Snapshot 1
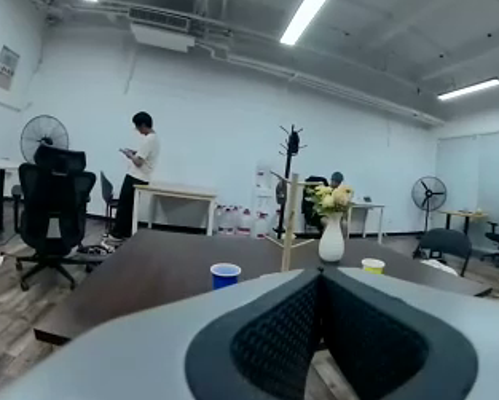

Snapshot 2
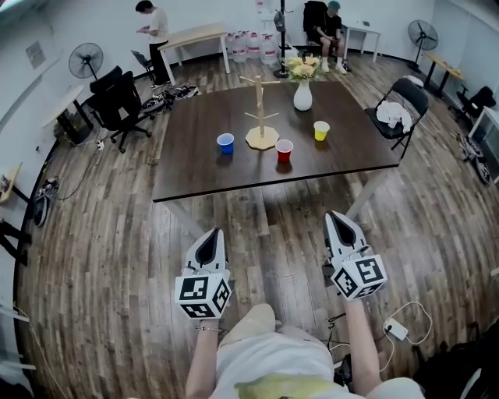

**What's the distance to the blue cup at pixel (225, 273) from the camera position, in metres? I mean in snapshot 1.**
About 0.64 metres.

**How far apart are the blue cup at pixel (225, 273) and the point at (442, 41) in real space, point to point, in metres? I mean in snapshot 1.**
About 4.68 metres.

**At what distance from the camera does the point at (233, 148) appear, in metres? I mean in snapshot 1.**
About 3.84 metres.

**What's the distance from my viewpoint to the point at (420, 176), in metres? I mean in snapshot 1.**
About 4.40 metres.

